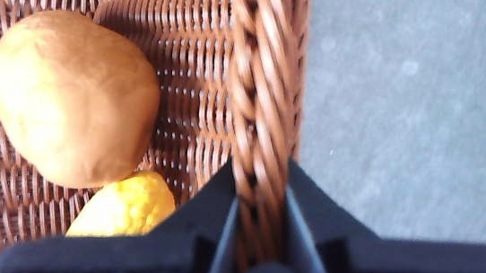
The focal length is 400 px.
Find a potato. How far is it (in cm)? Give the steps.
Position in the image: (75, 88)
Opposite edges: (35, 165), (107, 29)
Size in pixels = √((107 − 35)² + (165 − 29)²) = 154 px
Physical size ≈ 6.5 cm
Depth = focal length × physical size / size in pixels = 400 × 6.5 / 154 = 16.9 cm
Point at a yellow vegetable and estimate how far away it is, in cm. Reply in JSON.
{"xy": [129, 206], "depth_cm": 17.1}
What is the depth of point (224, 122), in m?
0.182
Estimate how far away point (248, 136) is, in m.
0.099
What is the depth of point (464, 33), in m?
0.271
